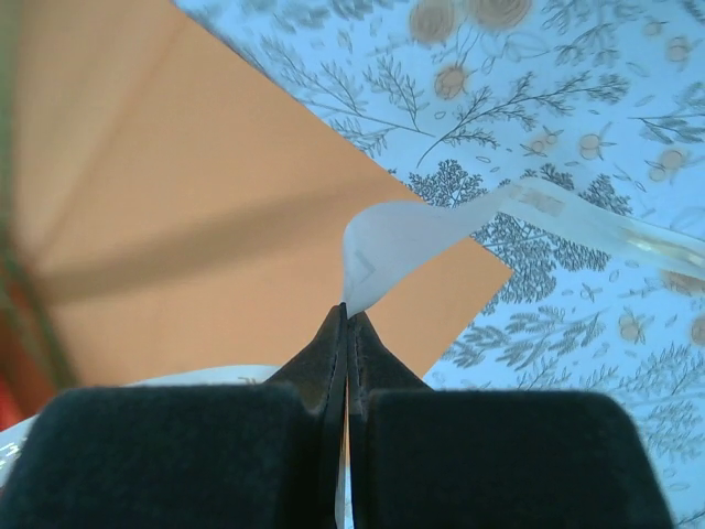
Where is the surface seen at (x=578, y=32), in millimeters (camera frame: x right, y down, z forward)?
(133, -137, 255)

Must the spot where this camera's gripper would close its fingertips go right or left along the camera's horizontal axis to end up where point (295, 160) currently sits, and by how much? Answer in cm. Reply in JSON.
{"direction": "left", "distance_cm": 3.8}

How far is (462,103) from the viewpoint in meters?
0.27

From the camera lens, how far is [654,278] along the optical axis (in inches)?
10.45

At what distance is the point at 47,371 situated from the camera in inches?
12.90

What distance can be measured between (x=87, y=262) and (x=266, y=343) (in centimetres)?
14.8

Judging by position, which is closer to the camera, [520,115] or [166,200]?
[520,115]

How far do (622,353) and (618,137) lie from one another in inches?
5.30

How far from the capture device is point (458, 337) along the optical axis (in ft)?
0.94

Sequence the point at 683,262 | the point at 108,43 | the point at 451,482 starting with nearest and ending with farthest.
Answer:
1. the point at 451,482
2. the point at 683,262
3. the point at 108,43

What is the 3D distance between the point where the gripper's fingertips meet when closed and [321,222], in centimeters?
15.1

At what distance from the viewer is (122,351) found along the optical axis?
12.82 inches

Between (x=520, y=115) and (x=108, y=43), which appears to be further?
(x=108, y=43)

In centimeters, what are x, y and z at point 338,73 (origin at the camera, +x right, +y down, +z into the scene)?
(-1.0, -12.2, 27.8)

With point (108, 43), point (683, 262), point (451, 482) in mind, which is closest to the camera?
point (451, 482)

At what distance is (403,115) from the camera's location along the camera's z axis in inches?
10.85

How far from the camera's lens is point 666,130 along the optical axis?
255 mm

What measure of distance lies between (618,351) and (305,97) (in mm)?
259

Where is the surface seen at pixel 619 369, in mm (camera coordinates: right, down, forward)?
(169, 68, 275)

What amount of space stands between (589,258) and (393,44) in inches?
7.17

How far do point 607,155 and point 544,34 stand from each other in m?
0.08

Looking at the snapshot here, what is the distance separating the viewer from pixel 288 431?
3.6 cm

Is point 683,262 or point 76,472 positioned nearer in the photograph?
point 76,472

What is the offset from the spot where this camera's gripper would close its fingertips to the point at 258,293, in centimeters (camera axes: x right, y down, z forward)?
(-6.6, 0.3, 15.5)

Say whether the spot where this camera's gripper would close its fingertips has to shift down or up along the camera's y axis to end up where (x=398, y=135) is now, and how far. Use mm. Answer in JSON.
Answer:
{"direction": "up", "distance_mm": 101}

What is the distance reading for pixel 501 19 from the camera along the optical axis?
0.26 metres

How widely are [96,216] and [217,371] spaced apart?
144mm
